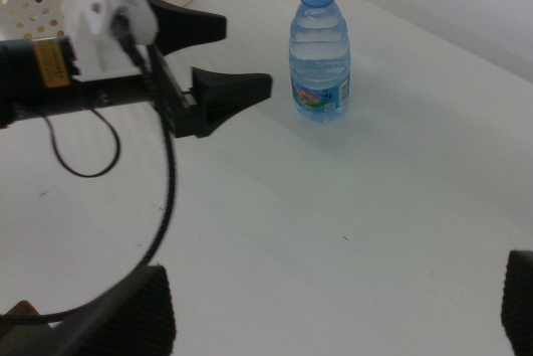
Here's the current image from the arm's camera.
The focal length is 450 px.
I can touch the bottle at (319,44) with my fingertips by moving 0.8cm to the left, 4.5cm up and 36.8cm forward.
